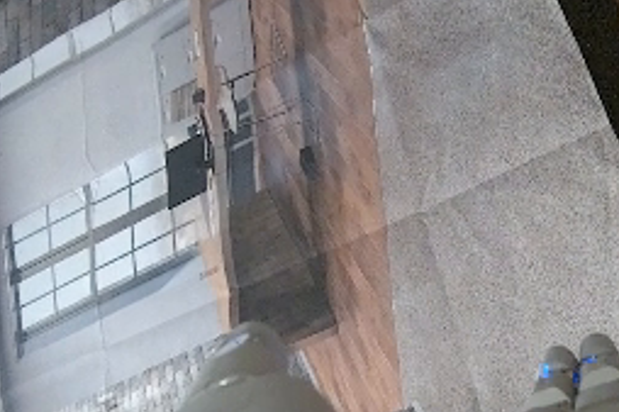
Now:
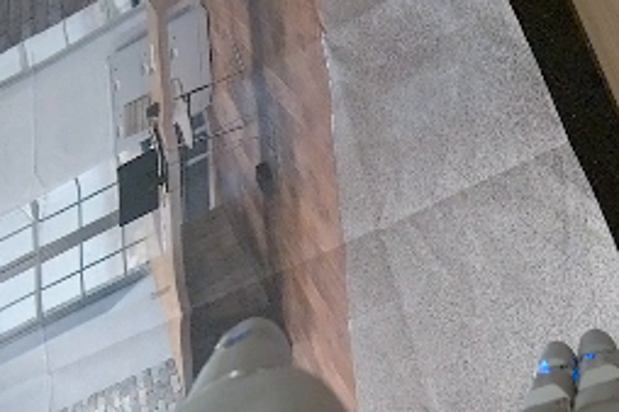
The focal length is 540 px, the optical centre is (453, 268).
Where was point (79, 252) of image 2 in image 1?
[130, 233]
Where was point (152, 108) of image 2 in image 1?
[198, 94]
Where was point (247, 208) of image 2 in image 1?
[291, 191]
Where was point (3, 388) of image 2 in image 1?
[62, 363]
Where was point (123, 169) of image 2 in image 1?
[170, 154]
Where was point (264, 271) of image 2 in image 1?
[309, 252]
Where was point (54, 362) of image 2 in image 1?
[109, 338]
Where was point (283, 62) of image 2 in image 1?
[325, 47]
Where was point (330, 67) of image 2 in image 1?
[371, 52]
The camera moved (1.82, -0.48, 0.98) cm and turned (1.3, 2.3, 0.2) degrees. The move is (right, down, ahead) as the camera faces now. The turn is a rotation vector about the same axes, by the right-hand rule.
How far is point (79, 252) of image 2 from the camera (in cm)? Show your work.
In image 1: (130, 233)
Lens distortion: small
With the camera's turn undone = (130, 233) rotated by (-1.3, -2.3, -0.2) degrees = (100, 246)
Shift in x = 100 − 79 = 21 px
Pixels from centre = 100 − 453 = -353 px
Depth = (focal length × move right − pixels from centre × move ahead) / shift = (540 × 1.82 − (-353) × 0.98) / 21 = (982.8 − (-345.94)) / 21 = 1328.74 / 21 = 63.3 cm
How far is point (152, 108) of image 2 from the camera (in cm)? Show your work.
In image 1: (198, 94)
Lens distortion: small, but non-square pixels can throw off triangulation
Estimated depth ≈ 64.7 cm
